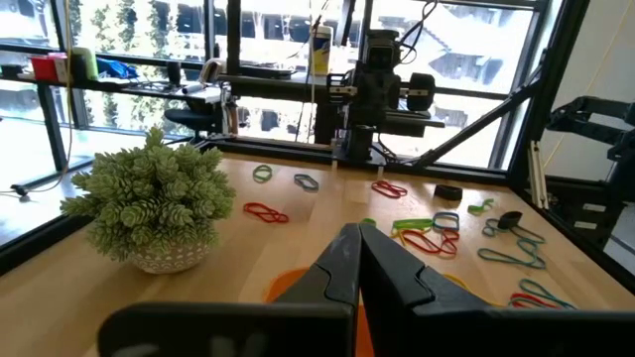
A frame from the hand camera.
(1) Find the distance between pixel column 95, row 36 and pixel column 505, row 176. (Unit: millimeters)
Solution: About 3694 millimeters, straight-line.
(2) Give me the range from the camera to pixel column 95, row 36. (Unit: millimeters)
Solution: That's 3019 millimeters.
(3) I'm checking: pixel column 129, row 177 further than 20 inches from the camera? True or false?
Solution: False
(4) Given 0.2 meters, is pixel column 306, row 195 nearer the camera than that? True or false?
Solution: False
